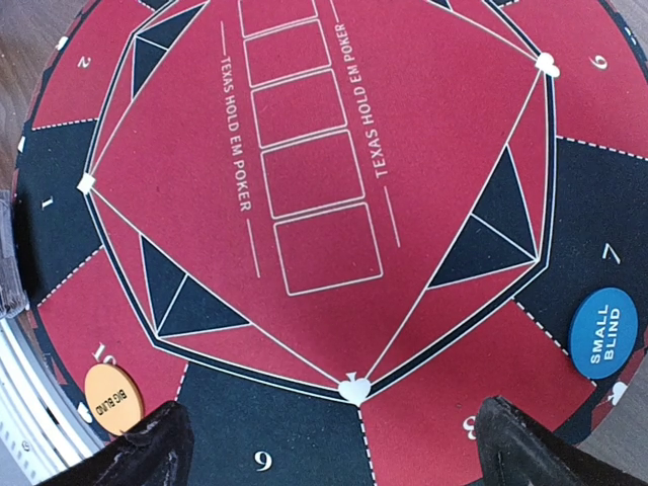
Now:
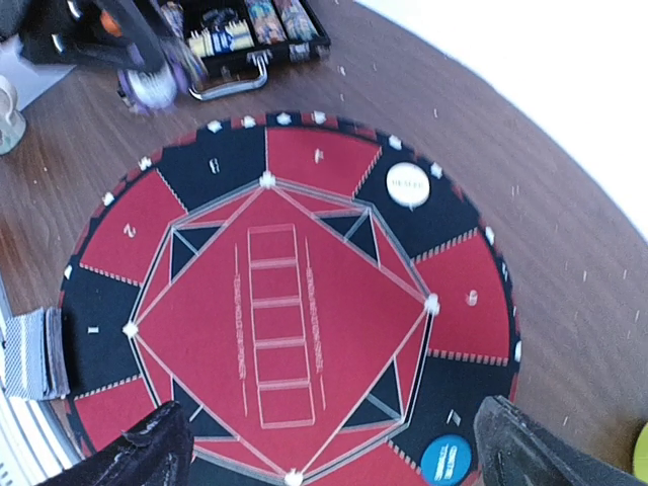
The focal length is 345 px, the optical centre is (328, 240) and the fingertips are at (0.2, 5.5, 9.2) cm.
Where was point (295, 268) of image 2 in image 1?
[316, 26]
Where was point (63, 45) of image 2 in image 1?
out of view
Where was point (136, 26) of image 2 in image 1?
out of view
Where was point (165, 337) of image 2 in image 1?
[128, 177]
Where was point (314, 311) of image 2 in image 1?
[357, 78]
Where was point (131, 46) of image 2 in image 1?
out of view
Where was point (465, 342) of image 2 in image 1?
[607, 126]
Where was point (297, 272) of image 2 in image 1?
[320, 31]
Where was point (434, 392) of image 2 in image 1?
[579, 210]
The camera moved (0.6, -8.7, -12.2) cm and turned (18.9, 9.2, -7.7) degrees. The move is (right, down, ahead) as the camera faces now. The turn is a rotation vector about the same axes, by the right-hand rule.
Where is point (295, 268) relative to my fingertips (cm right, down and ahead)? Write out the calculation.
Match in image 1: (316, 26)
Lens distortion: too large to triangulate
Estimated depth ≈ 31.9 cm
Right of the camera = (x − centre x) × depth / focal length = (295 − 328) × 31.9 / 345 = -3.1 cm
Down from the camera = (y − centre y) × depth / focal length = (268 − 240) × 31.9 / 345 = 2.6 cm
Offset = (right, down, depth) − fingertips = (-3.1, 2.6, 31.9) − (0.2, 5.5, 9.2) = (-3.3, -2.9, 22.7) cm
Is that point where the fingertips would close? no
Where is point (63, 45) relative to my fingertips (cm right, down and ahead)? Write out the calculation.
Match in image 1: out of view, so can't triangulate
Estimated depth ≈ 12.6 cm
Right of the camera ≈ -14.3 cm
Down from the camera ≈ -10.5 cm
Offset = (right, down, depth) − fingertips = (-14.3, -10.5, 12.6) − (0.2, 5.5, 9.2) = (-14.5, -16.0, 3.4) cm
Is that point where the fingertips would close? no
